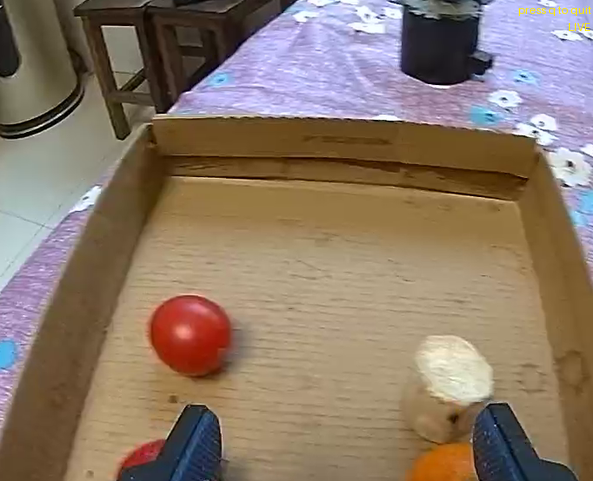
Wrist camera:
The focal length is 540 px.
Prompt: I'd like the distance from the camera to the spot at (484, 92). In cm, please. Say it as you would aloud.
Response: thirty-five centimetres

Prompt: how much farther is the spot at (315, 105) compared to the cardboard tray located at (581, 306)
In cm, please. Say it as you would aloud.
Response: fifteen centimetres

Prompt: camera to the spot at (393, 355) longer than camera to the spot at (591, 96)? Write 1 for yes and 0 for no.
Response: 0

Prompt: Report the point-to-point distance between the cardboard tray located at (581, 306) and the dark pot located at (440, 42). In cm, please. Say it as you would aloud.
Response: twenty-two centimetres

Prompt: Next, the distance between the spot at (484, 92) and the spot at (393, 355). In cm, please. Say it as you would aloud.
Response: twenty-three centimetres

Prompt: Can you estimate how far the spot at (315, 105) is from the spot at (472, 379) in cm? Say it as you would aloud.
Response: twenty-two centimetres

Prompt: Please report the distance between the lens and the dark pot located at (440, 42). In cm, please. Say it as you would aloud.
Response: thirty-four centimetres

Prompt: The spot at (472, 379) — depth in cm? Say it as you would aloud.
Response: eighteen centimetres

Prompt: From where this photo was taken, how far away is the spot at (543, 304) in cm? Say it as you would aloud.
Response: twenty-three centimetres

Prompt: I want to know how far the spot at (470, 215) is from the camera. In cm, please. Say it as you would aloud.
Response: twenty-six centimetres

